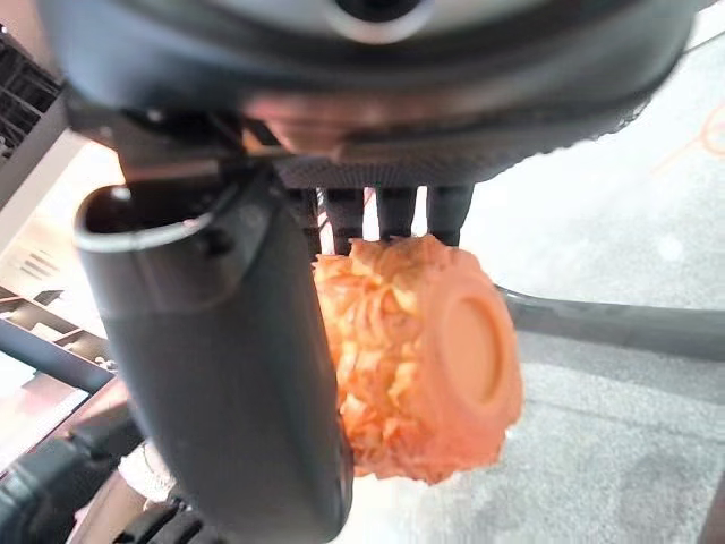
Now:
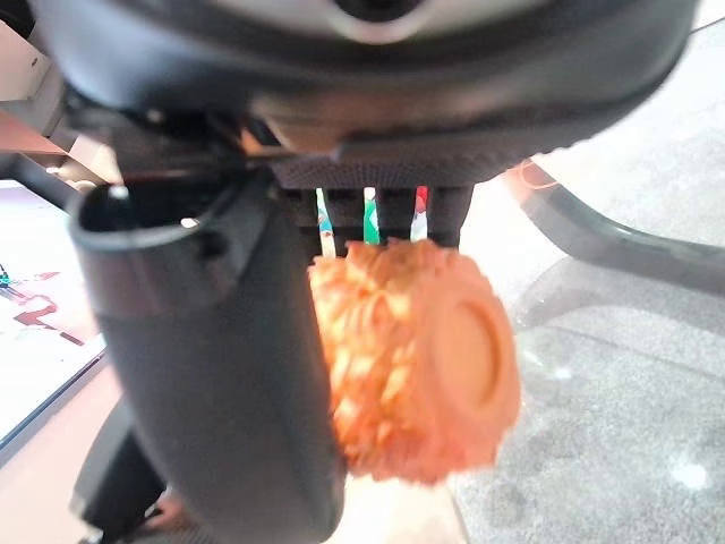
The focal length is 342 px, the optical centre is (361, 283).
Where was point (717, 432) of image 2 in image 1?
[632, 473]
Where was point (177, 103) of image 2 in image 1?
on the gripper
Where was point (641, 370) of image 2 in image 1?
[559, 422]
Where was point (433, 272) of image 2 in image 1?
moved
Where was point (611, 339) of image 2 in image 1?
[528, 395]
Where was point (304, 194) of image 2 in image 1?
on the gripper
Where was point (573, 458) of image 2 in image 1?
[518, 527]
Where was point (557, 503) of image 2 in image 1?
out of view
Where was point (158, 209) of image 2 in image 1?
on the gripper
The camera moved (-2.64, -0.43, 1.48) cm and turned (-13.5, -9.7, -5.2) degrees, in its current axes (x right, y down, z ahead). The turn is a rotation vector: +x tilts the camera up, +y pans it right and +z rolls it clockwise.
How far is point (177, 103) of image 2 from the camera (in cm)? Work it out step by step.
Match in image 1: it moves with the camera, so can't triangulate
Estimated depth ≈ 4.8 cm
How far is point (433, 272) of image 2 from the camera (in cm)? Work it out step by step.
Match in image 1: it moved, so can't triangulate
Estimated depth ≈ 9.6 cm
